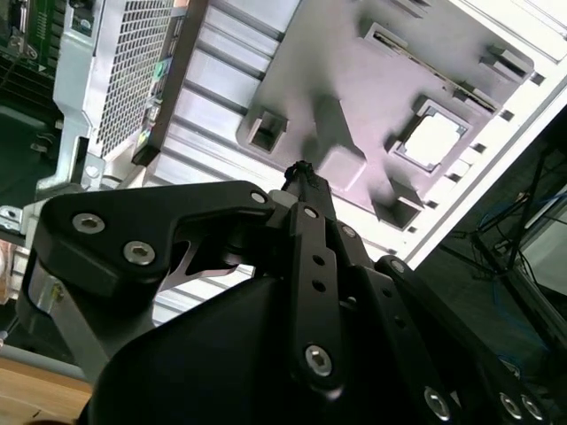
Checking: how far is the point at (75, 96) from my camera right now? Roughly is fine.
0.19 meters

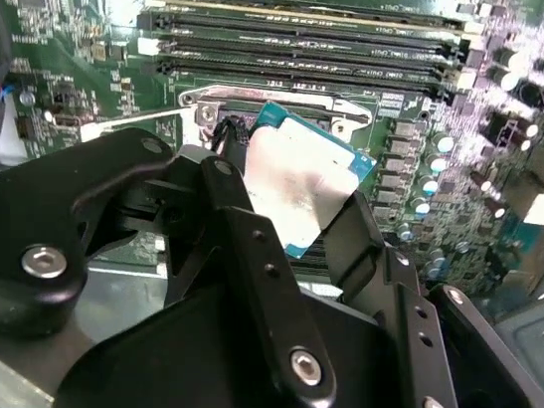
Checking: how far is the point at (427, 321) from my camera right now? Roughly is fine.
0.09 meters

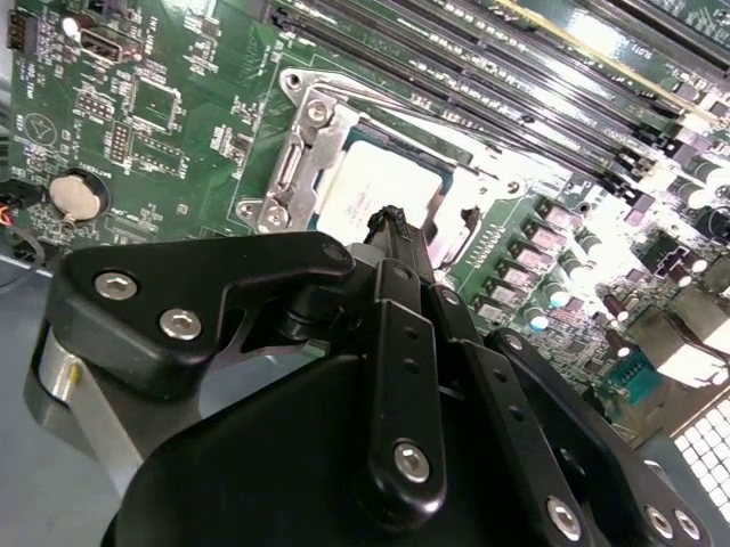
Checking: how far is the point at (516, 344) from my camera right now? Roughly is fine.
0.12 meters

